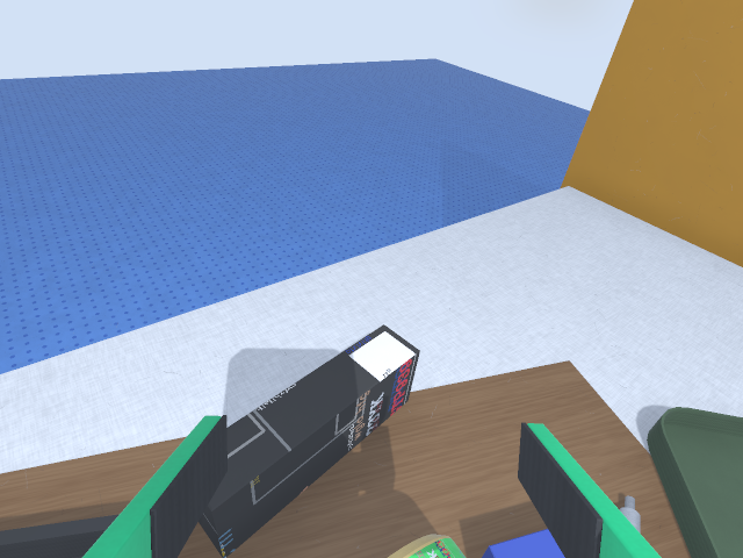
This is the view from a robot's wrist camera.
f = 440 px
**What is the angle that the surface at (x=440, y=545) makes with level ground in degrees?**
38

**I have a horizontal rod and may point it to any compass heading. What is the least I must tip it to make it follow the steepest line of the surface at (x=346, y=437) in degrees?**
90

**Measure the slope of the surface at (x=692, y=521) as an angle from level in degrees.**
90

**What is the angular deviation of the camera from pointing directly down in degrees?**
53

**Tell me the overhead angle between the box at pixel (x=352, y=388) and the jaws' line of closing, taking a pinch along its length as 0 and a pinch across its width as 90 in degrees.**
46

